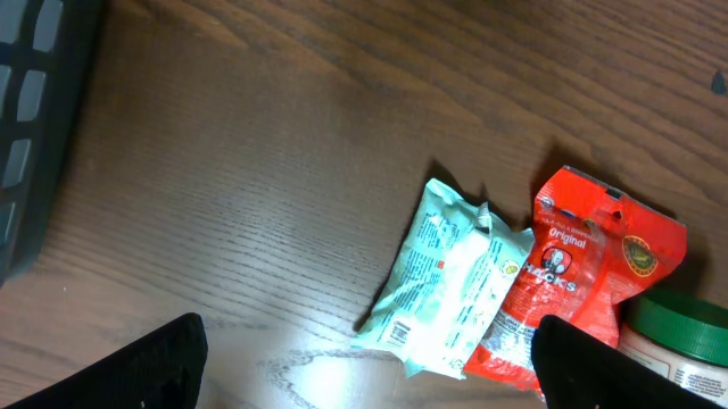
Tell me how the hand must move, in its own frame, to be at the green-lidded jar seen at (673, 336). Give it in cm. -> 19 cm right; 10 cm down; 10 cm forward
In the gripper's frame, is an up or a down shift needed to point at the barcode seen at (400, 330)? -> down
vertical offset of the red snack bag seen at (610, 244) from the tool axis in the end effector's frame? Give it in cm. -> 6 cm down
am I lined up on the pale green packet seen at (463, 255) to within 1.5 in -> no
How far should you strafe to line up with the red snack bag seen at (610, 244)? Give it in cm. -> 16 cm right
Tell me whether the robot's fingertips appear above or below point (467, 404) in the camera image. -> above
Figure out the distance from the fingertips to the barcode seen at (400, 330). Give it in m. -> about 0.17 m
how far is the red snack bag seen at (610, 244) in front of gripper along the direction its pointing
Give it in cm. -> about 13 cm
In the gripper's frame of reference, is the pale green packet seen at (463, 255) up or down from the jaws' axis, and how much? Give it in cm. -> 6 cm down
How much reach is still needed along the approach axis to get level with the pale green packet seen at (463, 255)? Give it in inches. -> about 5 in
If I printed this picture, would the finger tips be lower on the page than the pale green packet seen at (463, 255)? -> yes
